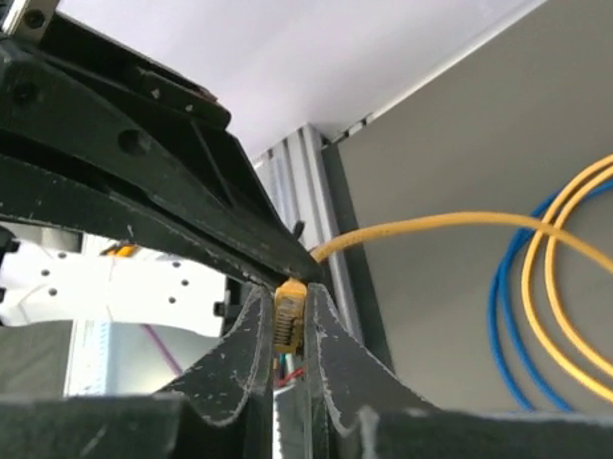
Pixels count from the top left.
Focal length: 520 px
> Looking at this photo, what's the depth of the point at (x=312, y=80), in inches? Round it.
27 inches
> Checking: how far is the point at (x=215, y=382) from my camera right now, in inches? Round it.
3 inches
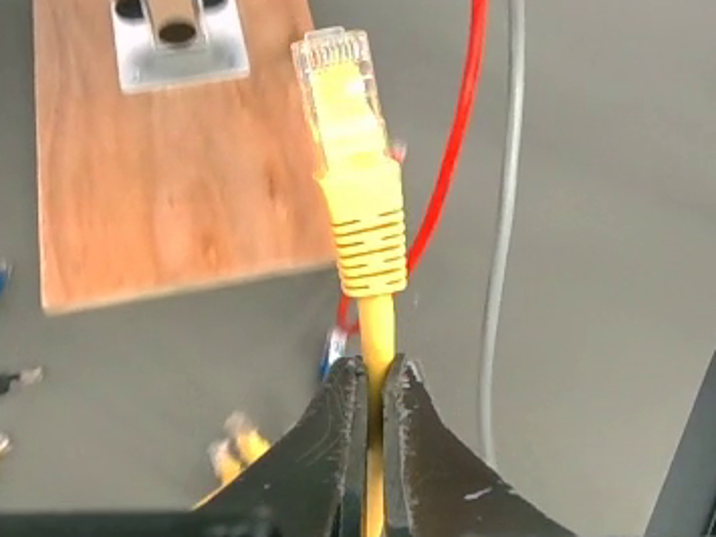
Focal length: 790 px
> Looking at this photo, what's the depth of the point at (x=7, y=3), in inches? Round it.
26 inches
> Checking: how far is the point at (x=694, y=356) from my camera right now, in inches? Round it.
21 inches
